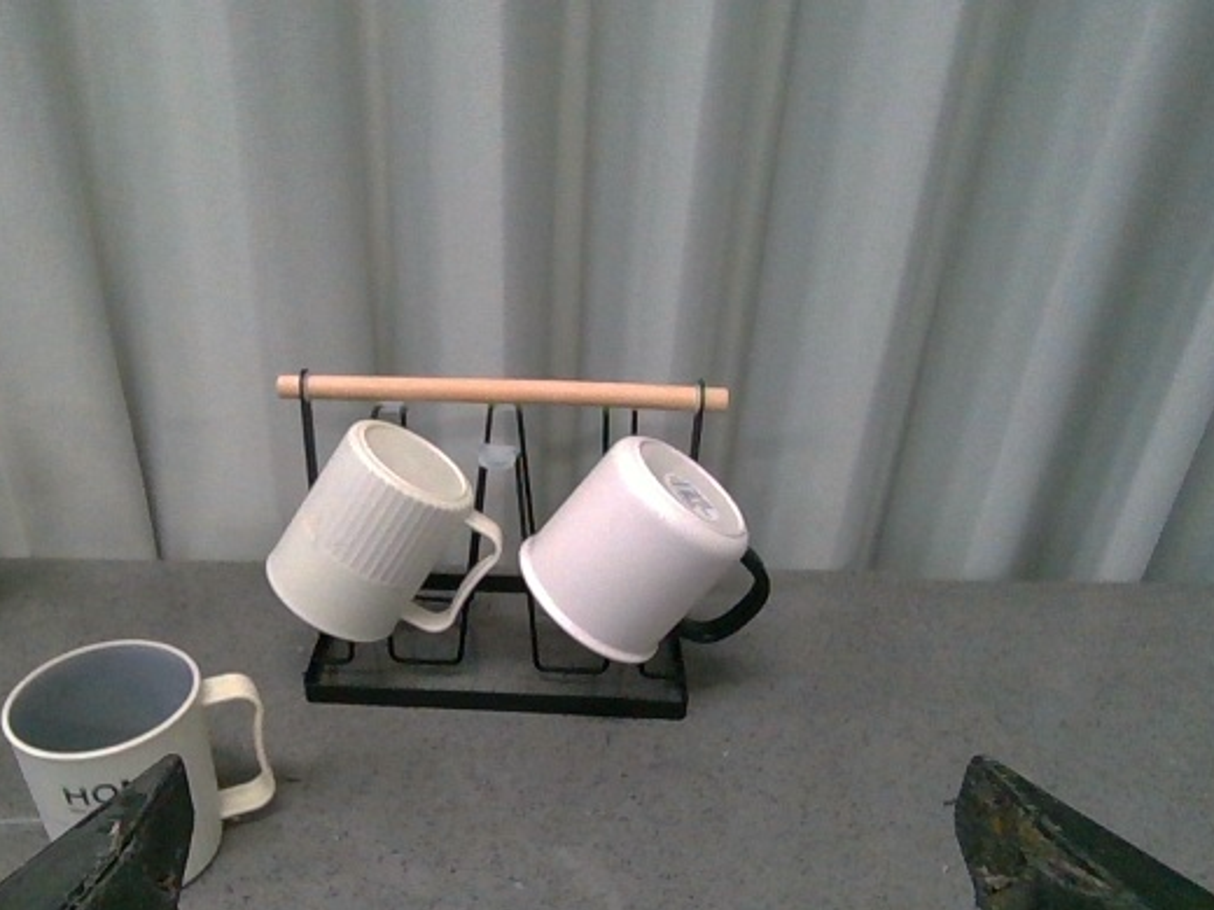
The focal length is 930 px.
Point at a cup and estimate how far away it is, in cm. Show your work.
Location: (101, 710)
Edge pixels: (6, 707), (271, 796)
Size in the image = √((271 - 6)² + (796 - 707)²) = 280 px
Real size ≈ 13.2 cm
Distance from the camera = focal length × real size / size in the image = 930 × 13.2 / 280 = 43.8 cm
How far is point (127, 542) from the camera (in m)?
0.70
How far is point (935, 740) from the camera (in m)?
0.53
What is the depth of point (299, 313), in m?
0.61
